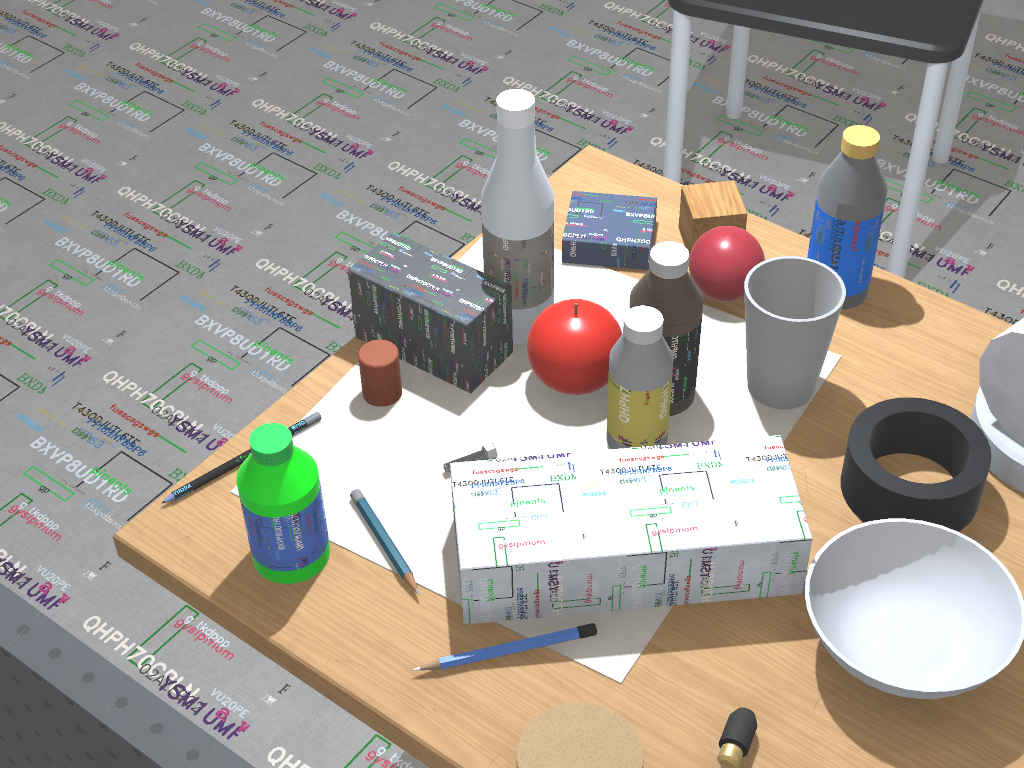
How far is the bottle at (519, 214) from where the picture was taken? A rough figure will do. Tell me briefly.
Answer: Depth: 125 cm.
quick check: the surface at (83, 567) or the pen at (233, 463) closer to cam? Tell me briefly.
Answer: Should be the pen at (233, 463).
At what distance from the camera does the surface at (418, 123) appear? A rough figure will do. Tell me briefly.
Answer: Approximately 286 cm.
So is the surface at (526, 17) further from the camera than 440 cm, would you say?
Answer: nope
Check: the pencil at (384, 539) nearer than 230 cm to camera?
Answer: yep
Tell me the distance between the camera and the cylinder at (380, 373). A rough figure will do. Tell me briefly.
Answer: Estimated at 127 cm.
